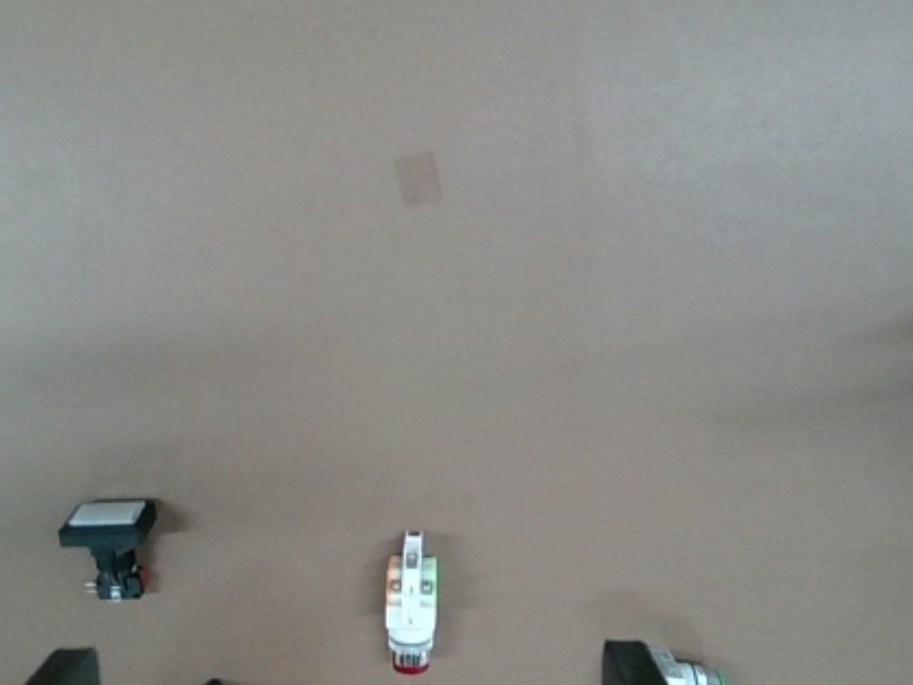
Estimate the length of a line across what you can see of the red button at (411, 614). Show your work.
True span: about 8.5 cm
Endpoints: (411, 532), (411, 672)
Span in pixels = 672 - 532 = 140 px
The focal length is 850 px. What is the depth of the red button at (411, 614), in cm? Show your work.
Distance from the camera = focal length * true span / span in pixels = 850 * 8.5 / 140 = 51.6 cm
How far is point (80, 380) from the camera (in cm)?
52.4
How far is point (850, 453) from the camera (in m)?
0.519
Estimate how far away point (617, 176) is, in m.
0.496
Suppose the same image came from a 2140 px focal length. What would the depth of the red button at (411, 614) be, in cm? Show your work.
Distance from the camera = focal length * true span / span in pixels = 2140 * 8.5 / 140 = 129.9 cm
